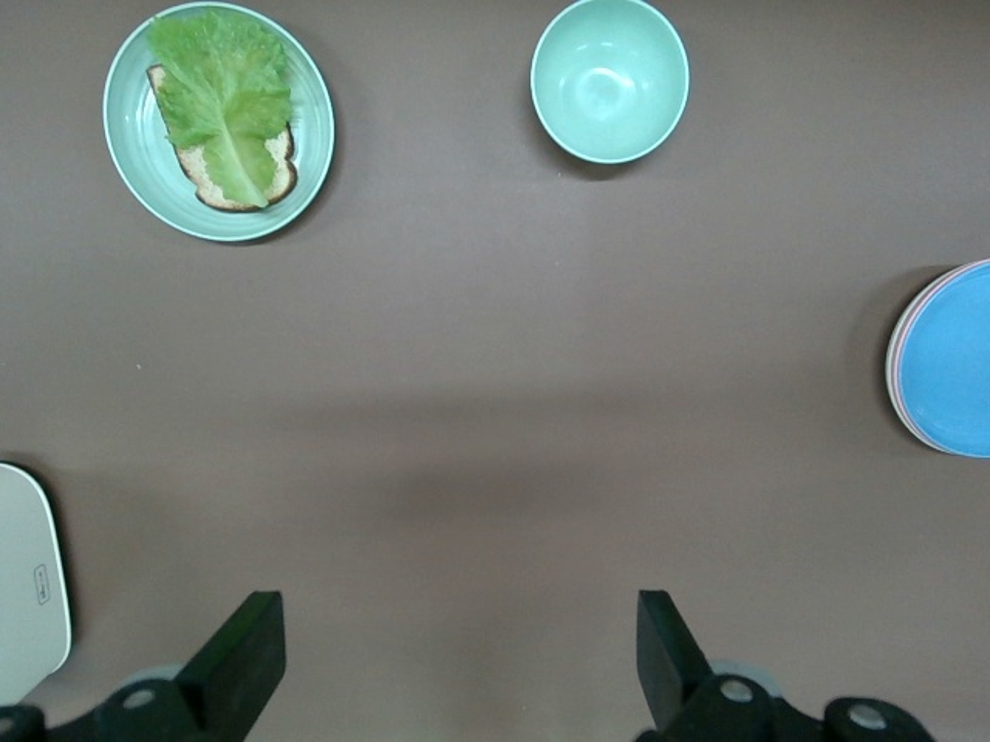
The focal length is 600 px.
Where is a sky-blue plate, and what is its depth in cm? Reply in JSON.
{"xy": [143, 153], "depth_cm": 54.0}
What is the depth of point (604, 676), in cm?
65.9
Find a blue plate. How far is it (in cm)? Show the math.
Pixel: (944, 364)
Endpoints: (941, 286), (941, 449)
Span in pixels = 449 - 286 = 163 px
True span ≈ 16.5 cm
Distance = focal length * true span / span in pixels = 600 * 16.5 / 163 = 60.7 cm
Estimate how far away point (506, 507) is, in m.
0.621
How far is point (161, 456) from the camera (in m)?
0.601
